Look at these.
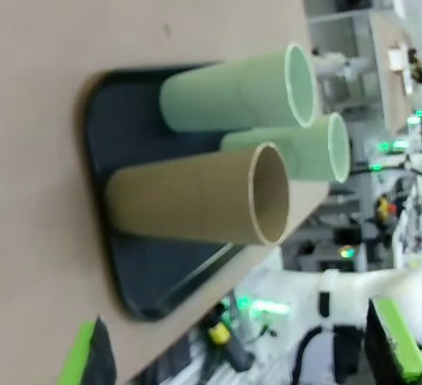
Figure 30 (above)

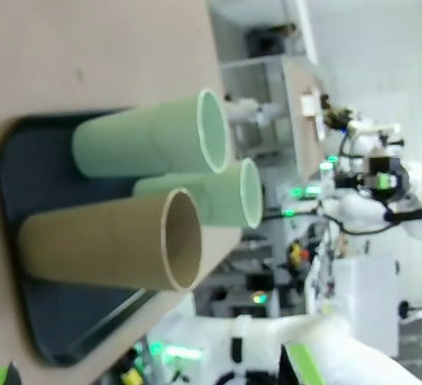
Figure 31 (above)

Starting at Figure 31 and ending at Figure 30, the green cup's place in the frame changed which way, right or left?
right
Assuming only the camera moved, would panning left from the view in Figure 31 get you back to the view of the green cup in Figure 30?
yes
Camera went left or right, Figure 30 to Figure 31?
right
